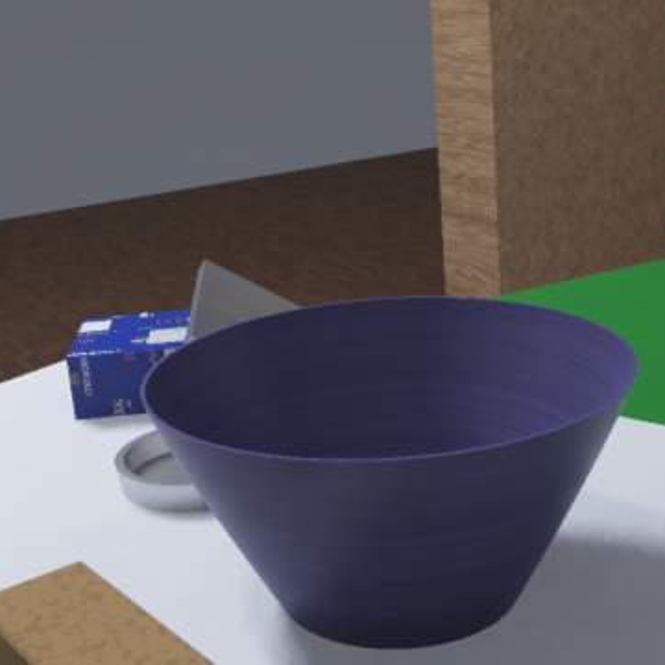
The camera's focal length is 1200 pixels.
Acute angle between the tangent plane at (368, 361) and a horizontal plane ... 65 deg
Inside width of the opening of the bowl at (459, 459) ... 15.4 centimeters
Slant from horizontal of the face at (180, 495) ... 84 deg
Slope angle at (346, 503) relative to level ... 66 deg
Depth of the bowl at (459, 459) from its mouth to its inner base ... 7.6 centimeters
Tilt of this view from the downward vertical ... 73 deg
